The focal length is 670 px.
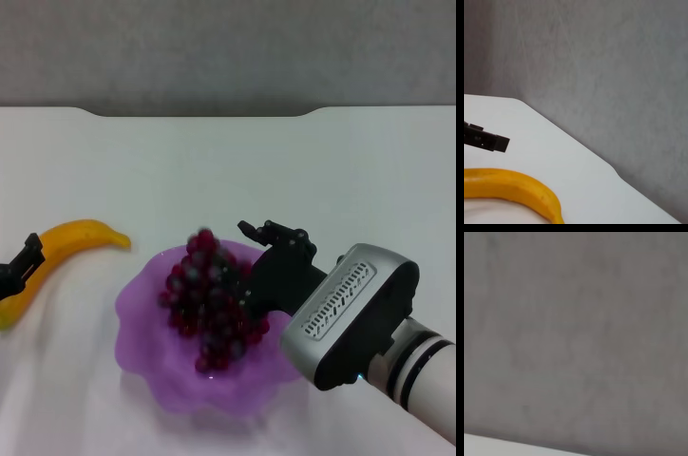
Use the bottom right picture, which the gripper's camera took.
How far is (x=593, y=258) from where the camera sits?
470 millimetres

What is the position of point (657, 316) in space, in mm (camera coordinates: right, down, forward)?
(59, -20, 481)

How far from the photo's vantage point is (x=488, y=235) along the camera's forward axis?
467 millimetres

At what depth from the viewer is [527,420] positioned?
1.670 feet

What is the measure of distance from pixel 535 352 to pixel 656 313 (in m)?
0.092

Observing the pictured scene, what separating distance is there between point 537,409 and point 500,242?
0.127m

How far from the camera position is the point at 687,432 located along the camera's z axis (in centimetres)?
50.7

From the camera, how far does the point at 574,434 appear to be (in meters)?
0.512

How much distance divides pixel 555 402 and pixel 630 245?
130 mm

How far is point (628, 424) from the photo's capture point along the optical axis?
0.508 meters

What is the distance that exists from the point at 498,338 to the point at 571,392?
0.067 meters

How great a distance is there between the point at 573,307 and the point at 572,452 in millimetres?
115

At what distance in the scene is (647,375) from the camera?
49.5 centimetres

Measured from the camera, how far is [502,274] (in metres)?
0.474

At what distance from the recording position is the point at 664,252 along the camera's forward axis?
468 millimetres

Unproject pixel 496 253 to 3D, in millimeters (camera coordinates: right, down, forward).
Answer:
(-54, -62, 470)

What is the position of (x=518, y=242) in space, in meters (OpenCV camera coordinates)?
(-0.039, -0.070, 0.468)

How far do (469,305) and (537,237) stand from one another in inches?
2.67
